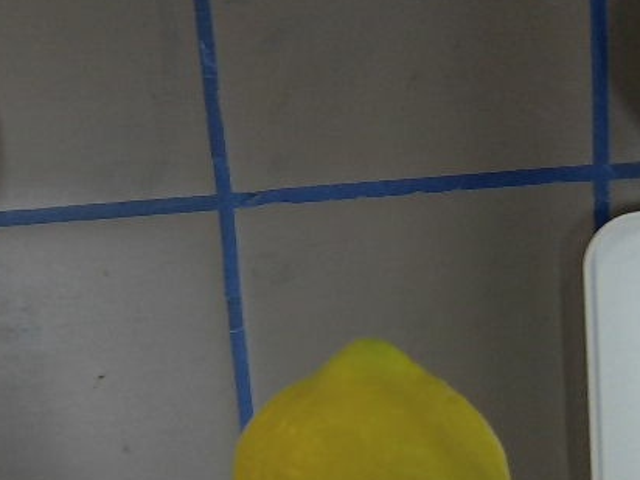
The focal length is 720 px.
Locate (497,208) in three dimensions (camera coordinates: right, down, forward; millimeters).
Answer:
(113, -20, 463)

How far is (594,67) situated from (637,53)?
0.090 feet

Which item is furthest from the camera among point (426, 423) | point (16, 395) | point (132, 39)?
point (16, 395)

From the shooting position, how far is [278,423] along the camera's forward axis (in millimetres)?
138

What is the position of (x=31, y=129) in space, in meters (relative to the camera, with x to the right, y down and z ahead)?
(-0.180, -0.069, 0.453)

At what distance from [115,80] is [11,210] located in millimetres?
107

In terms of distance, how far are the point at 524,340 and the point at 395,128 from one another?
163 mm

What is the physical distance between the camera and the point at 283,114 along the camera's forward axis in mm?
454

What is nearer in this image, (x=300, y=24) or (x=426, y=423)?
(x=426, y=423)

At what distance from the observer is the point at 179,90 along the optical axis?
451 millimetres

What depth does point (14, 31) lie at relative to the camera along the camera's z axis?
44.5 cm

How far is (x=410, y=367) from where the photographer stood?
0.15 metres

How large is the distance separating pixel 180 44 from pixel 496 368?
11.39 inches

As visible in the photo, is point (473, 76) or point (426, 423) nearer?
point (426, 423)

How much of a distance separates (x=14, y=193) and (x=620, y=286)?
1.287ft

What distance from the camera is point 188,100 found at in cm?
45.2

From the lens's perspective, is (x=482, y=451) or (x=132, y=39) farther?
(x=132, y=39)

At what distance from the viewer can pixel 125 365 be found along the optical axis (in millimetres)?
474

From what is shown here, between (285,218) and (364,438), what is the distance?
33.9cm

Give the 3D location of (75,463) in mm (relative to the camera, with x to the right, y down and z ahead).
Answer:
(-167, 153, 483)

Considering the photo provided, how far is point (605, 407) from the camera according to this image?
0.48m

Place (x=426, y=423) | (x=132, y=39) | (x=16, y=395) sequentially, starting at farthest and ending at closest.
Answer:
(x=16, y=395), (x=132, y=39), (x=426, y=423)

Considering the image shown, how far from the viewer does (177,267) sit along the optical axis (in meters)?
0.47
